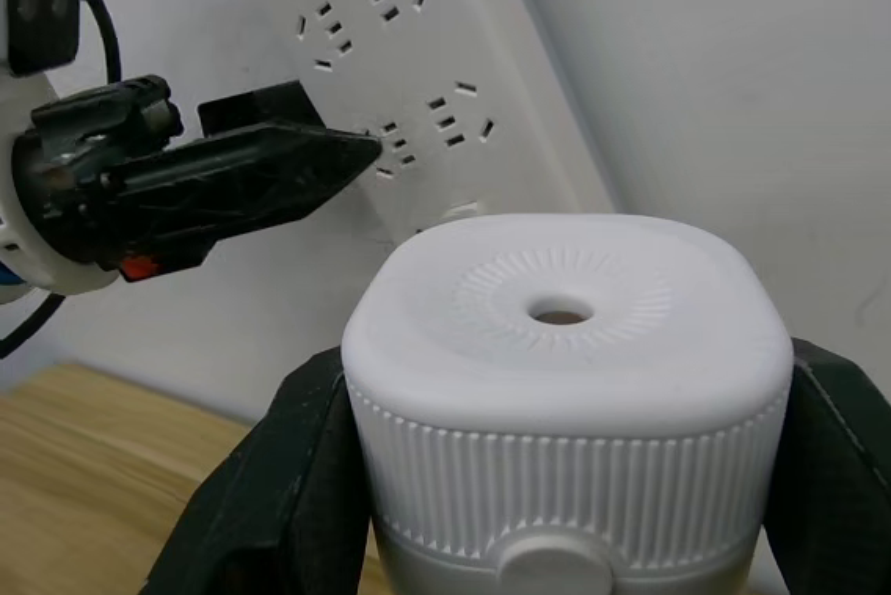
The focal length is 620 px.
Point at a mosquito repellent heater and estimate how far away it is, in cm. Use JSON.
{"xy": [563, 382], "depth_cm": 6.5}
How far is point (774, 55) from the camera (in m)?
0.194
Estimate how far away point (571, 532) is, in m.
0.066
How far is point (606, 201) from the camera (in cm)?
22.4
